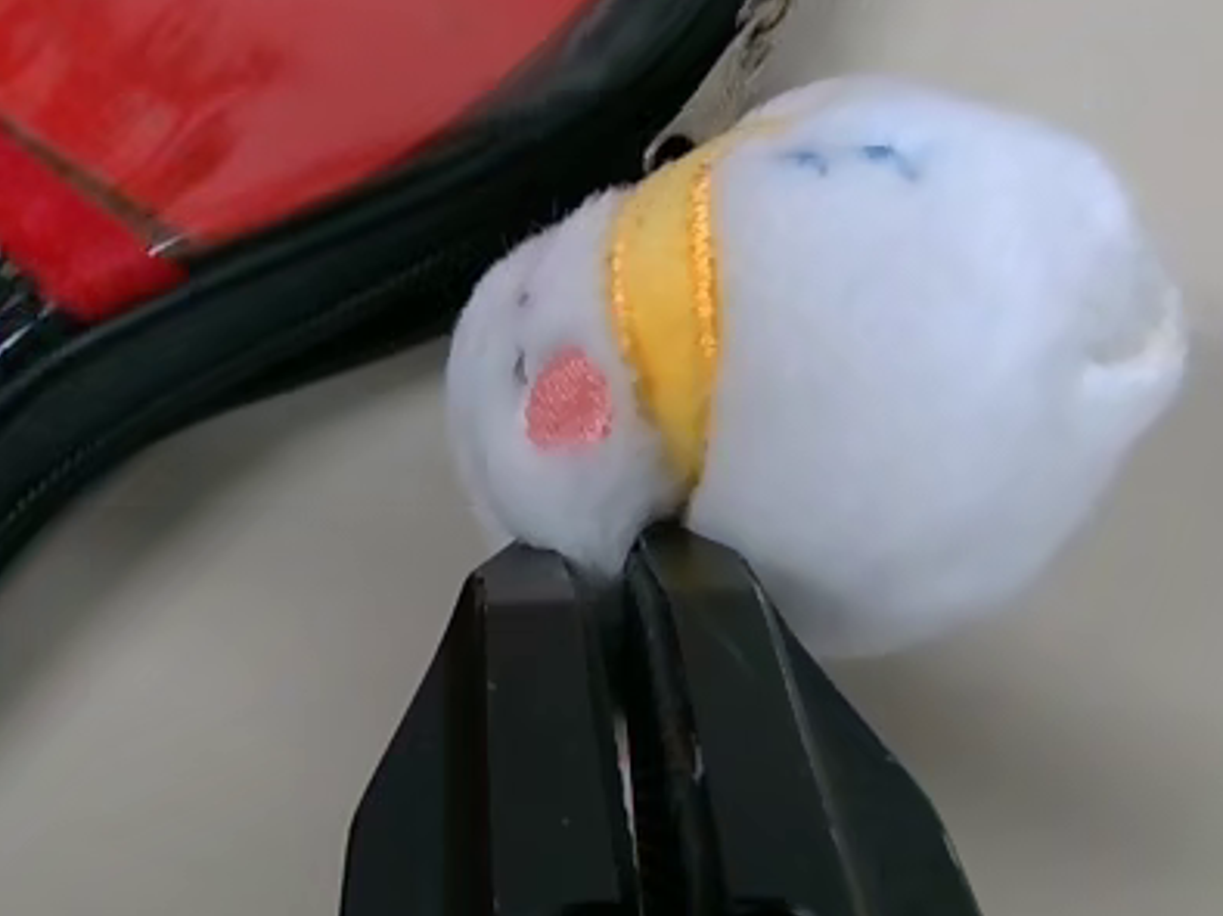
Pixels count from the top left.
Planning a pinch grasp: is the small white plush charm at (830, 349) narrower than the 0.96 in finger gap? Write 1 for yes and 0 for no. 0
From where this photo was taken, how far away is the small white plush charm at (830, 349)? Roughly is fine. 0.09 m
